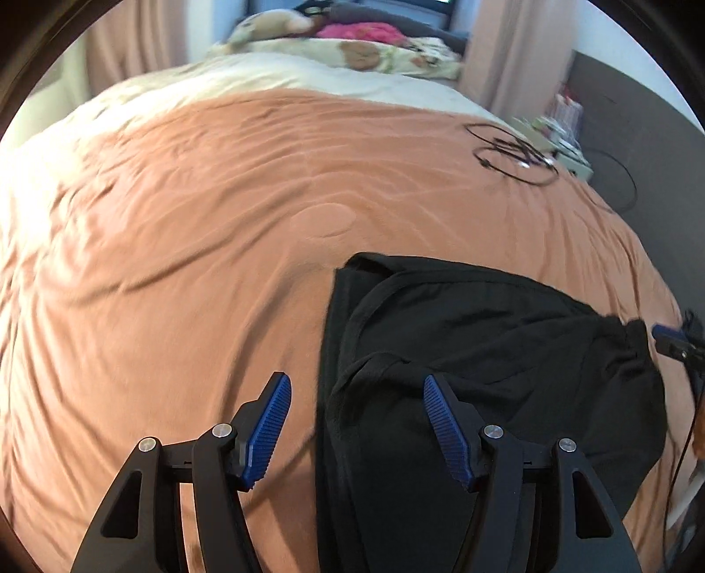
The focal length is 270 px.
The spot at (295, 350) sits 155 mm from the camera.
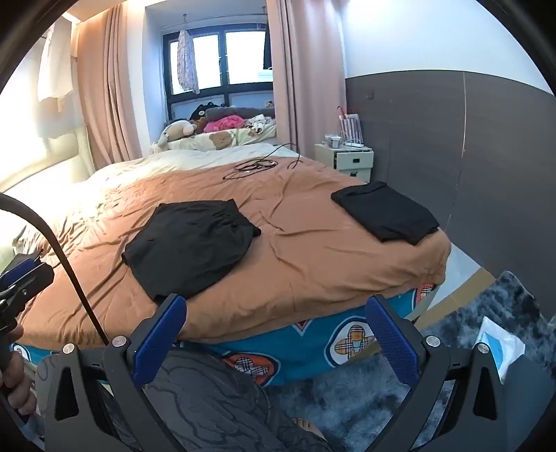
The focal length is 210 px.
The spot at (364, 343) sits 463 mm from the camera.
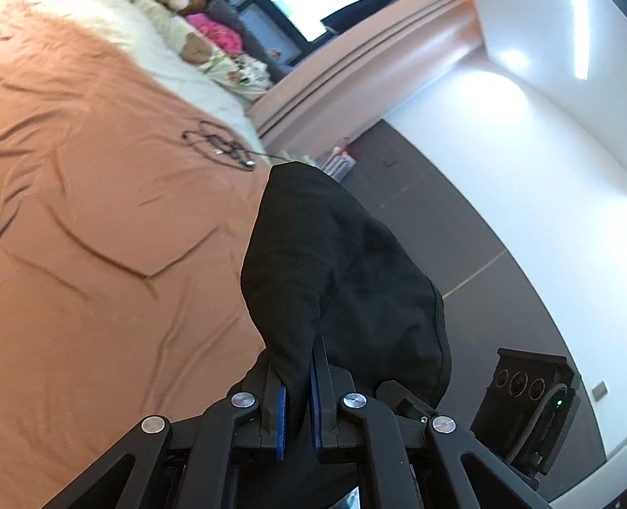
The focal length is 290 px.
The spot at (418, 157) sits 1731 mm from the camera.
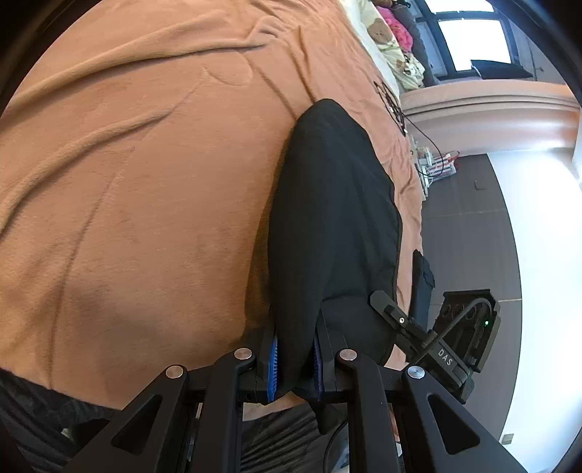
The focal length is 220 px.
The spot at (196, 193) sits 110 mm from the camera.
